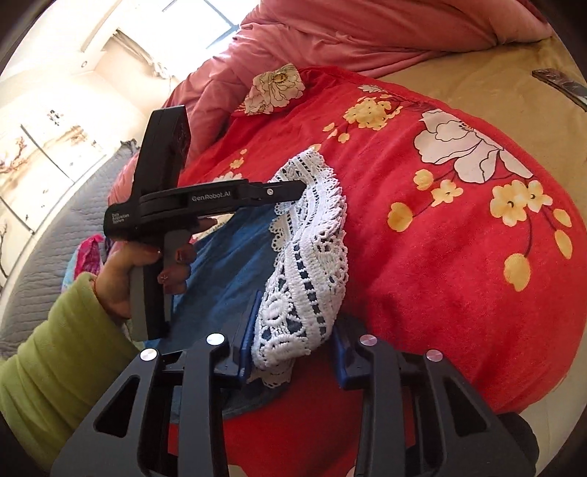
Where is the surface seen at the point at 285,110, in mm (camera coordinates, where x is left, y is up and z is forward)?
(12, 260, 394)

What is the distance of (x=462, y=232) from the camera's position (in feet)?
0.293

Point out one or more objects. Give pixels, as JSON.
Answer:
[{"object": "grey quilt", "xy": [48, 250]}]

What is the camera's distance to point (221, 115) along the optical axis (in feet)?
1.652

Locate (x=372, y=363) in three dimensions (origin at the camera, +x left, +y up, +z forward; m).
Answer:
(-0.027, -0.041, 0.064)

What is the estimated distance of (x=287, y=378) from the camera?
0.100 meters

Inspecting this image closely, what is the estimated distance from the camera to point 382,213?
133 mm

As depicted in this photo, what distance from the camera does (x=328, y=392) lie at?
90 mm

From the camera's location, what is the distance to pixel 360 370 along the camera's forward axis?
65mm

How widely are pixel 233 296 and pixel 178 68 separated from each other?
3.019 m

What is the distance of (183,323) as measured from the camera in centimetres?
18.5

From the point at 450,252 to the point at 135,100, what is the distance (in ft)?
11.185

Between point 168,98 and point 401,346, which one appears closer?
point 401,346

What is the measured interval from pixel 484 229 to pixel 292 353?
0.107 meters

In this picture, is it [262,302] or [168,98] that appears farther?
[168,98]

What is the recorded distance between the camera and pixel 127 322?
6.91 inches

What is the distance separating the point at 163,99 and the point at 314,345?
319.1 cm

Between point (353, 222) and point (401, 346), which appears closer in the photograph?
point (401, 346)
